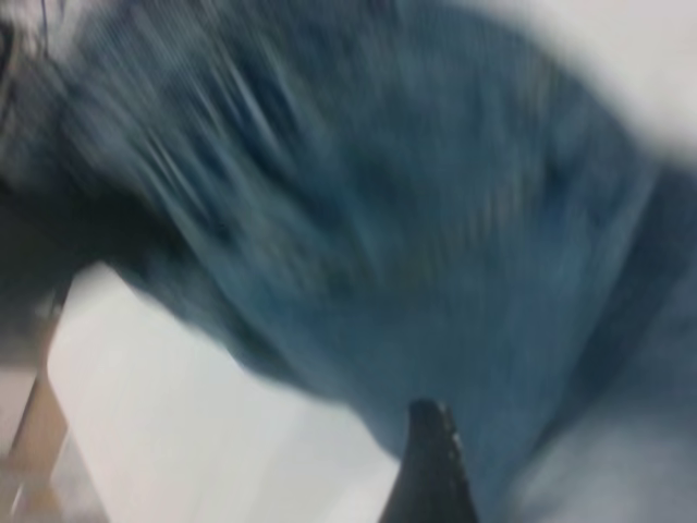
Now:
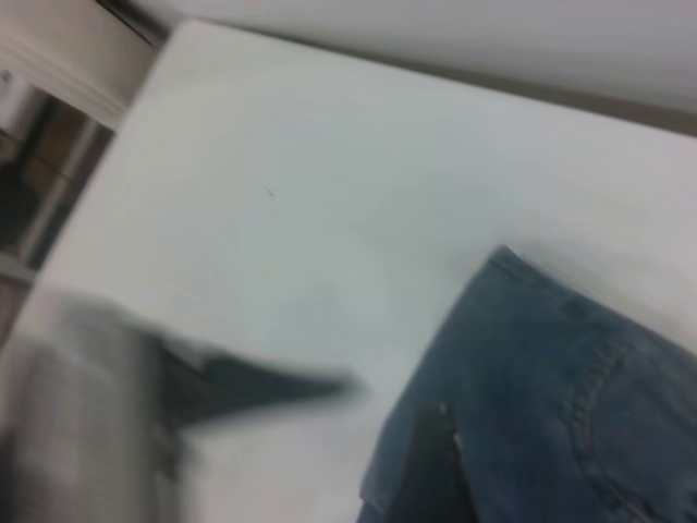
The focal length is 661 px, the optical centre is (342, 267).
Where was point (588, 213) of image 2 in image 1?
out of view
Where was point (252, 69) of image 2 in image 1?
out of view
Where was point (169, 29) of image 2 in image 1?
out of view
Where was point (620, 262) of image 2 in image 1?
out of view
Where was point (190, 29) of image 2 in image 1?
out of view
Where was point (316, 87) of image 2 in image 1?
out of view
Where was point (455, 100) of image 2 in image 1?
out of view
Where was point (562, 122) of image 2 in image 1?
out of view
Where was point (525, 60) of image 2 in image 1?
out of view
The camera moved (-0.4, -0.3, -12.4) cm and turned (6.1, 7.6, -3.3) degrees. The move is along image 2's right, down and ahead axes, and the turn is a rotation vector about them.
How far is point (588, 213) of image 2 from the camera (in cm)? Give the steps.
Match in image 1: out of view, so can't triangulate
Estimated depth ≈ 44.4 cm
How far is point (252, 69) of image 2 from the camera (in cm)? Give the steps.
Match in image 1: out of view, so can't triangulate
Estimated depth ≈ 76.0 cm
